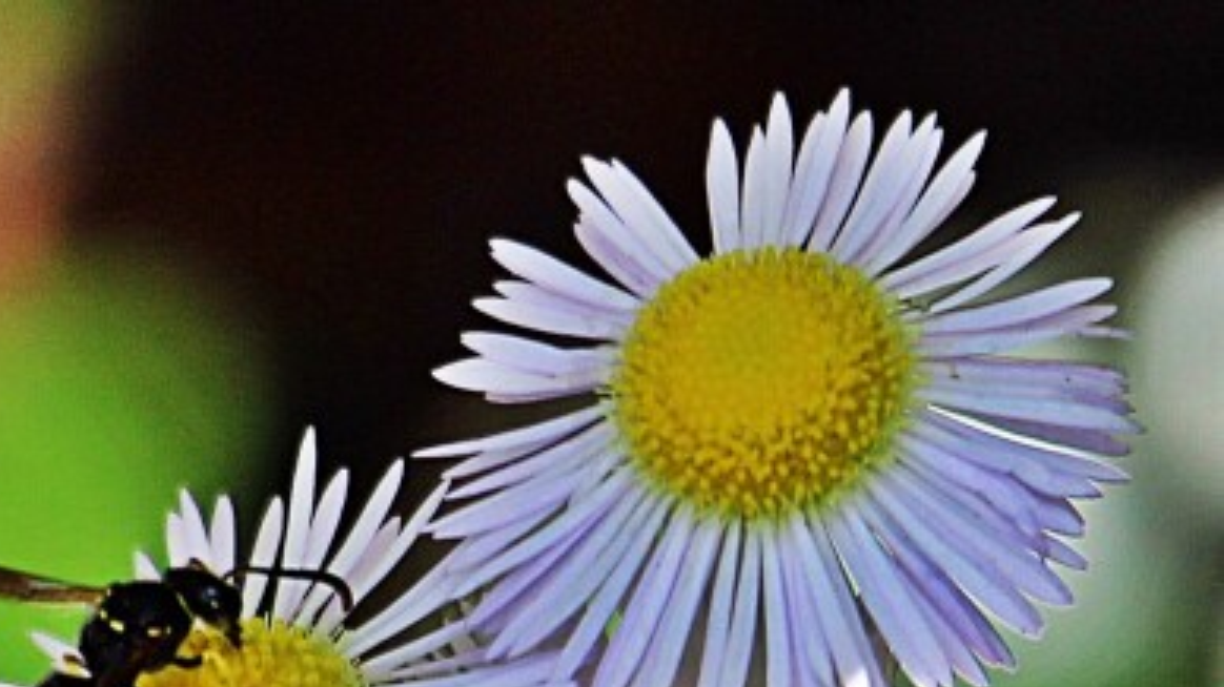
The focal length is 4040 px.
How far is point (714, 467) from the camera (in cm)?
9.7
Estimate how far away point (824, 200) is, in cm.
9.9
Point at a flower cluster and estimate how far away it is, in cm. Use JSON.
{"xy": [575, 644], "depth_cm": 9.2}
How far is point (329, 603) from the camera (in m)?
0.101
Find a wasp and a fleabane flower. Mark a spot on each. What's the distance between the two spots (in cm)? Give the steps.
Wasp: pixel (105, 647), depth ≈ 9.6 cm
Fleabane flower: pixel (783, 433), depth ≈ 9.6 cm
Offset across the image ≈ 1.7 cm
Depth offset = 9.6 − 9.6 = 0.0 cm
Total distance = √(offset across the image² + depth offset²) = √(1.7² + 0.0²) = 1.7 cm
